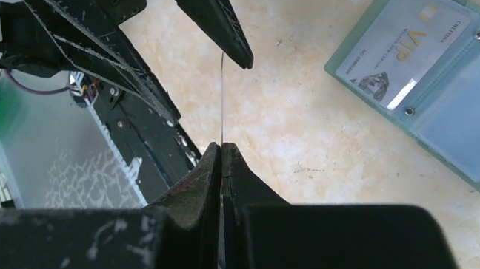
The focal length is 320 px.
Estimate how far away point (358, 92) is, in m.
0.276
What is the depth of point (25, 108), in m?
0.686
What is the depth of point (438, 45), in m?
0.240
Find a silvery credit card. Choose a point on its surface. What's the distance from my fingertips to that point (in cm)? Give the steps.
Where the fingertips would meet: pixel (224, 148), depth ≈ 14.9 cm
Silvery credit card: pixel (416, 27), depth ≈ 24.8 cm
Ahead = object depth - fingertip depth = 24.8 - 14.9 = 9.9 cm
Right of the fingertips ≈ 14.7 cm
Down from the fingertips ≈ -8.0 cm
Distance = sqrt(ahead^2 + right^2 + down^2) = sqrt(9.9^2 + 14.7^2 + (-8.0)^2) = 19.4 cm
